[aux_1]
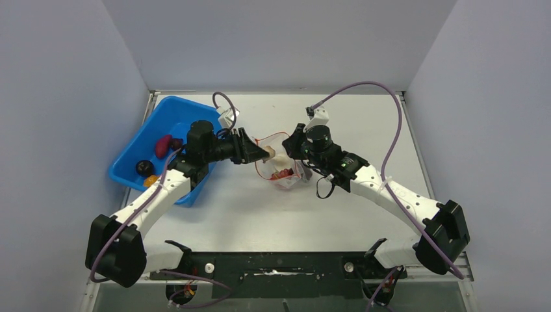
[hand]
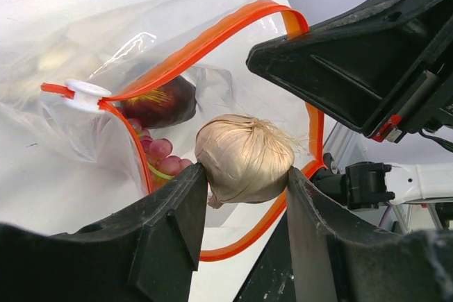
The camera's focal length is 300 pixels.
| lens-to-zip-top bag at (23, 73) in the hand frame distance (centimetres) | 28 |
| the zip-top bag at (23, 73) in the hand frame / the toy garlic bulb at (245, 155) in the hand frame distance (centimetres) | 27 |
